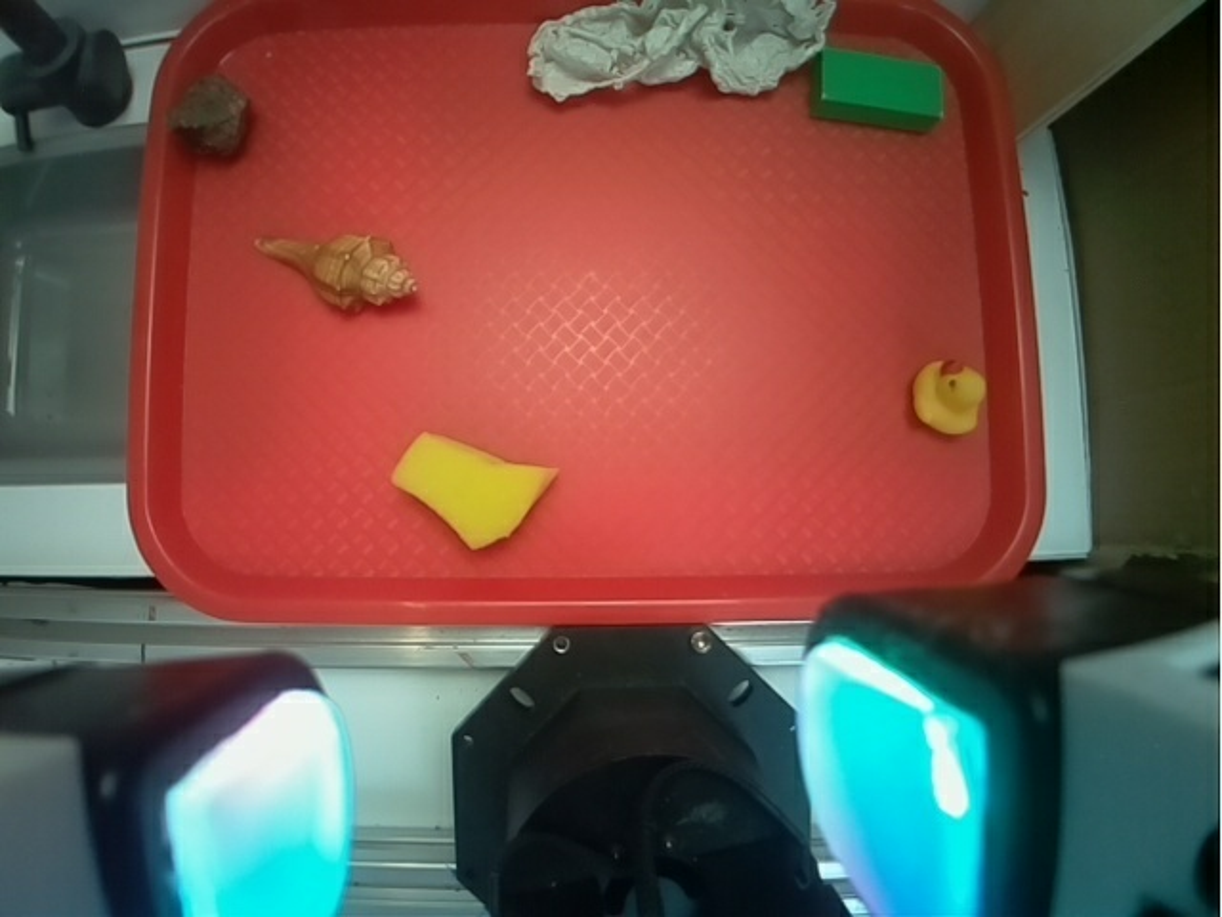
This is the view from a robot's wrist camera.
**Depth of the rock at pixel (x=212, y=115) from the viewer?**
Approx. 26.8 cm.

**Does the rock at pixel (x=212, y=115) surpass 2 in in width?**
No.

